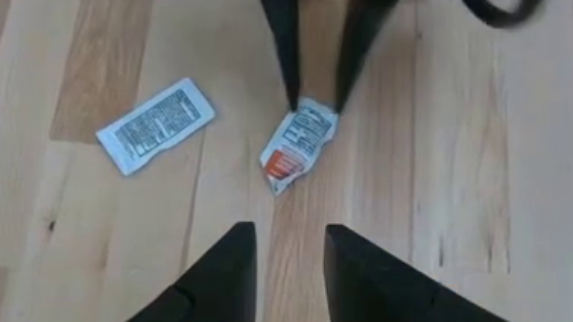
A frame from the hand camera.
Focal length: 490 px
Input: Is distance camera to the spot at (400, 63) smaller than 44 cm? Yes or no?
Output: yes
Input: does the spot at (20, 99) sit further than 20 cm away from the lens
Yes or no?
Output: yes
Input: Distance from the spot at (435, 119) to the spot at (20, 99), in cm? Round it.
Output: 25 cm
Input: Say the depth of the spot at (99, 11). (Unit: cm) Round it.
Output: 30 cm
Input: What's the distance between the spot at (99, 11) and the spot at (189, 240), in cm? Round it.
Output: 15 cm
